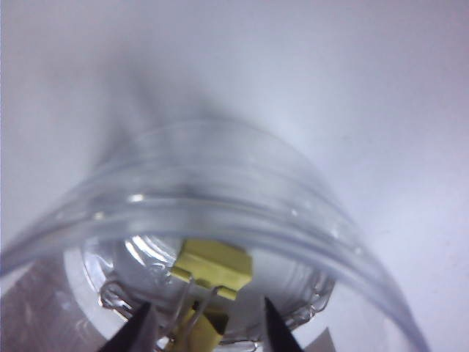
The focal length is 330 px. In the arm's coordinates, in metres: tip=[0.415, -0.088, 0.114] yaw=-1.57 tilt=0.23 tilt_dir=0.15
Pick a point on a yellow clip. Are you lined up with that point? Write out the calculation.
Yellow clip: pixel (214, 268)
Where the gripper would land: (215, 274)
Offset right in the picture ≈ 0.000 m
Offset up in the picture ≈ 0.003 m
Picture right, in the arm's axes = (cos(yaw), sin(yaw)) = (cos(-1.57), sin(-1.57)) = (0.001, -1.000)
Picture up, in the arm's axes = (-sin(yaw), cos(yaw)) = (1.000, 0.001)
Move = offset right × picture right + offset up × picture up = 0.000 × (0.001, -1.000) + 0.003 × (1.000, 0.001) = (0.003, 0.000) m
Goal = tip + move = (0.415, -0.088) + (0.003, 0.000) = (0.418, -0.088) m
Distance to move = √(0.003² + 0.000²) = 0.003 m
Lined up (within 0.02 m)? 0.003 < 0.02, so yes
